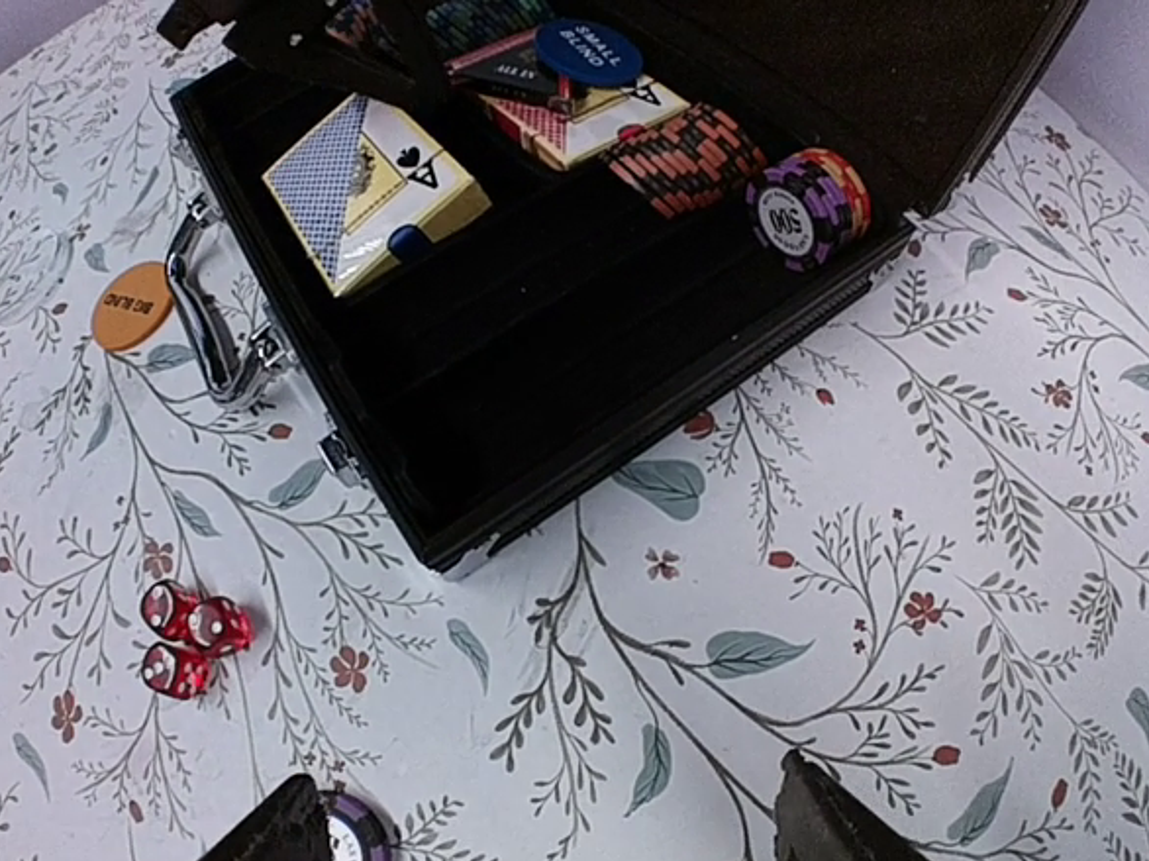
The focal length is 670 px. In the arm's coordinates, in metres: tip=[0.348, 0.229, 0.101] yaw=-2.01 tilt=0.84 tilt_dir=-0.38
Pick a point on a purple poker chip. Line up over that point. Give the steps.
Purple poker chip: at (357, 850)
Spot straight below the gripper: (575, 774)
Error right in the image ~ -0.064 m
Error up in the image ~ -0.024 m
Image right, in the arm's axes = (cos(yaw), sin(yaw)) = (cos(-2.01), sin(-2.01)) = (-0.425, -0.905)
Image up, in the arm's axes = (-sin(yaw), cos(yaw)) = (0.905, -0.425)
Move = error right * image right + error up * image up = -0.064 * (-0.425, -0.905) + (-0.024) * (0.905, -0.425) = (0.005, 0.068) m
Target = tip + move = (0.348, 0.229) + (0.005, 0.068) = (0.353, 0.297) m
Distance to move = sqrt(0.005**2 + 0.068**2) = 0.068 m
Lined up before moving (within 0.02 m)? 0.068 >= 0.02, so no
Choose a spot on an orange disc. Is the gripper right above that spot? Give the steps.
Orange disc: at (132, 306)
Spot straight below the gripper: (575, 774)
Error right in the image ~ -0.194 m
Error up in the image ~ 0.184 m
Image right, in the arm's axes = (cos(yaw), sin(yaw)) = (cos(-2.01), sin(-2.01)) = (-0.425, -0.905)
Image up, in the arm's axes = (-sin(yaw), cos(yaw)) = (0.905, -0.425)
Move = error right * image right + error up * image up = -0.194 * (-0.425, -0.905) + 0.184 * (0.905, -0.425) = (0.249, 0.097) m
Target = tip + move = (0.348, 0.229) + (0.249, 0.097) = (0.597, 0.326) m
Distance to move = sqrt(0.249**2 + 0.097**2) = 0.267 m
Lined up (within 0.02 m)? 0.267 >= 0.02, so no
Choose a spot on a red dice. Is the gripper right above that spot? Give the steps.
Red dice: at (177, 669)
Spot straight below the gripper: (575, 774)
Error right in the image ~ -0.125 m
Error up in the image ~ 0.027 m
Image right, in the arm's axes = (cos(yaw), sin(yaw)) = (cos(-2.01), sin(-2.01)) = (-0.425, -0.905)
Image up, in the arm's axes = (-sin(yaw), cos(yaw)) = (0.905, -0.425)
Move = error right * image right + error up * image up = -0.125 * (-0.425, -0.905) + 0.027 * (0.905, -0.425) = (0.078, 0.102) m
Target = tip + move = (0.348, 0.229) + (0.078, 0.102) = (0.426, 0.331) m
Distance to move = sqrt(0.078**2 + 0.102**2) = 0.128 m
Lined up (within 0.02 m)? 0.128 >= 0.02, so no
